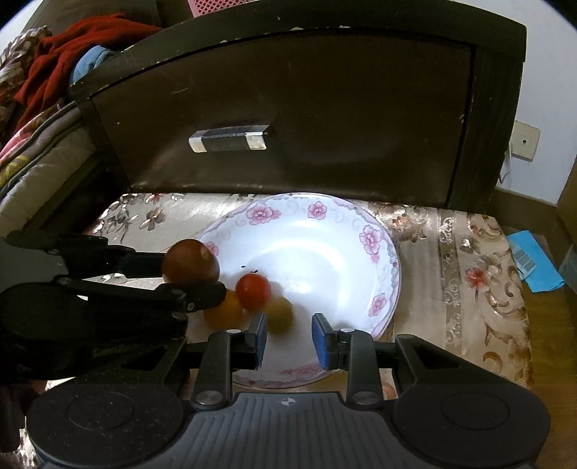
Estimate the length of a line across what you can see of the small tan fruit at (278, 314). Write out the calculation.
Physical size ≈ 3.0 cm
Opposite edges: (275, 296), (283, 334)
Size in the image = √((283 − 275)² + (334 − 296)²) = 39 px
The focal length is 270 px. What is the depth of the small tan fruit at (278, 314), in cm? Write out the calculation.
Distance = focal length × physical size ÷ size in the image = 270 × 3.0 ÷ 39 = 20.8 cm
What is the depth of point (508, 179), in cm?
49.9
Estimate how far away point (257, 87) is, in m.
0.210
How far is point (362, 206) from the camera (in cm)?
26.4
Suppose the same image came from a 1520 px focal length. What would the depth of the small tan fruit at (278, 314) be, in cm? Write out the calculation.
Distance = focal length × physical size ÷ size in the image = 1520 × 3.0 ÷ 39 = 116.9 cm
